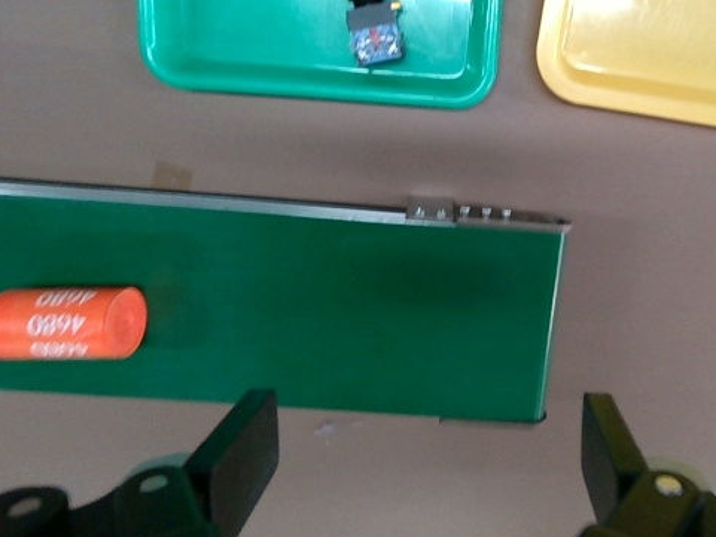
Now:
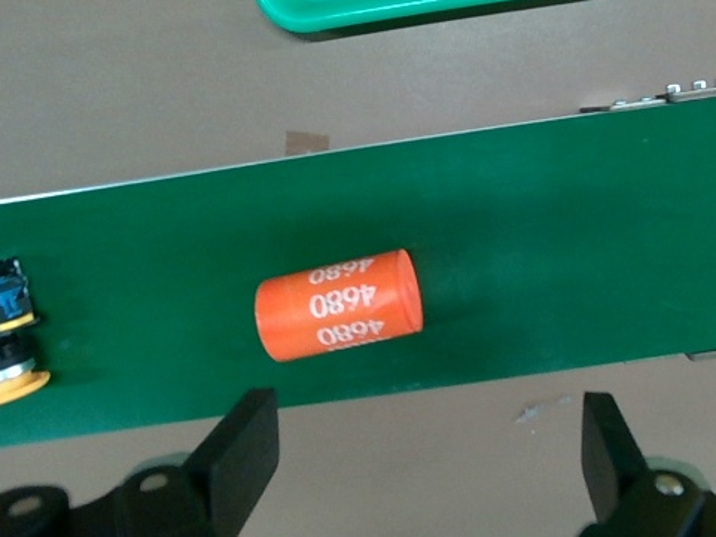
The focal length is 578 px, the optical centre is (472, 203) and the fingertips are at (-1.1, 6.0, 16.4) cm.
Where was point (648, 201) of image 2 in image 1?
[421, 296]
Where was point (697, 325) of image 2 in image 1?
[443, 397]
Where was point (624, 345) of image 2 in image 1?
[382, 401]
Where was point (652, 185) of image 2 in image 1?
[427, 285]
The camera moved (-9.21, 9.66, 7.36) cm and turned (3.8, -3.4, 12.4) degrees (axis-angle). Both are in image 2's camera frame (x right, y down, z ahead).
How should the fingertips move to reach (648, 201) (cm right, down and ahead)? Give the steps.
Same point in image 1: (421, 296)
Lens distortion: small
Without the rotation = (421, 296) rotated by (-3.8, 3.4, -12.4) degrees = (480, 340)
Parallax in x = 480 − 648 = -168 px
Pixels from centre = 480 − 472 = 8 px
Depth = (focal length × move right − pixels from centre × move ahead) ÷ parallax = (578 × (-9.21) − 8 × 7.36) ÷ (-168) = (-5323.38 − 58.88) ÷ (-168) = -5382.26 ÷ (-168) = 32.0 cm
Right of the camera = (x − centre x) × depth ÷ focal length = (648 − 472) × 32.0 ÷ 578 = 9.7 cm
Down from the camera = (y − centre y) × depth ÷ focal length = (201 − 203) × 32.0 ÷ 578 = -0.1 cm
Offset = (right, down, depth) − fingertips = (9.7, -0.1, 32.0) − (-1.1, 6.0, 16.4) = (10.8, -6.1, 15.6) cm
Between the fingers? no
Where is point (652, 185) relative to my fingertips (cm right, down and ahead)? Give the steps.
Same point in image 1: (427, 285)
Lens distortion: small
Without the rotation = (427, 285) rotated by (-3.8, 3.4, -12.4) degrees = (484, 328)
Parallax in x = 484 − 652 = -168 px
Pixels from centre = 484 − 472 = 12 px
Depth = (focal length × move right − pixels from centre × move ahead) ÷ parallax = (578 × (-9.21) − 12 × 7.36) ÷ (-168) = (-5323.38 − 88.32) ÷ (-168) = -5411.7 ÷ (-168) = 32.2 cm
Right of the camera = (x − centre x) × depth ÷ focal length = (652 − 472) × 32.2 ÷ 578 = 10.0 cm
Down from the camera = (y − centre y) × depth ÷ focal length = (185 − 203) × 32.2 ÷ 578 = -1.0 cm
Offset = (right, down, depth) − fingertips = (10.0, -1.0, 32.2) − (-1.1, 6.0, 16.4) = (11.1, -7.0, 15.8) cm
Between the fingers? no
